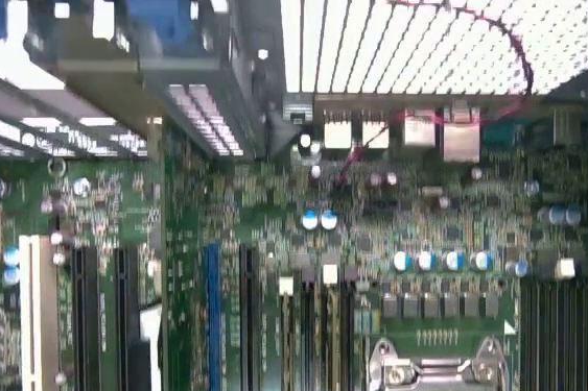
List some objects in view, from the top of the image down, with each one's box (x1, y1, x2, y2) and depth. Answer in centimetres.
blue and white capacitor: [565, 205, 583, 226]; 20.7 cm
blue and white capacitor: [538, 205, 566, 225]; 20.6 cm
blue and white capacitor: [301, 210, 319, 231]; 20.2 cm
blue and white capacitor: [321, 210, 337, 230]; 20.1 cm
blue and white capacitor: [2, 246, 20, 267]; 19.8 cm
blue and white capacitor: [443, 250, 464, 271]; 20.7 cm
blue and white capacitor: [418, 250, 437, 271]; 20.7 cm
blue and white capacitor: [470, 251, 492, 271]; 20.6 cm
blue and white capacitor: [393, 251, 411, 272]; 20.6 cm
blue and white capacitor: [505, 260, 528, 278]; 20.7 cm
blue and white capacitor: [2, 267, 20, 287]; 19.7 cm

